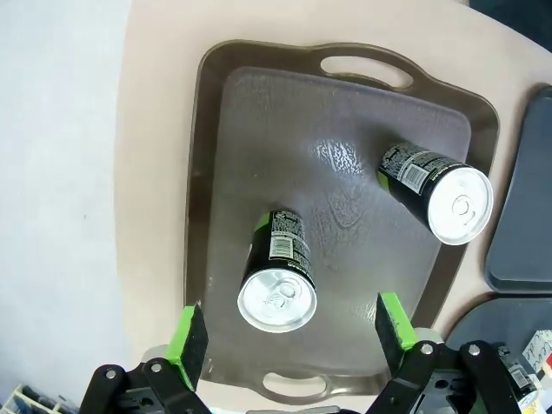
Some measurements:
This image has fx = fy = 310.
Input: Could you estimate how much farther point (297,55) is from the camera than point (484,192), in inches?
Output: 2.7 inches
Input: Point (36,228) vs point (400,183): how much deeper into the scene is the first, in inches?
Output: 4.0 inches
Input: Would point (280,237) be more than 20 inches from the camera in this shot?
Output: no
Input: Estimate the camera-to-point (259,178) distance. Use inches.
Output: 11.5 inches
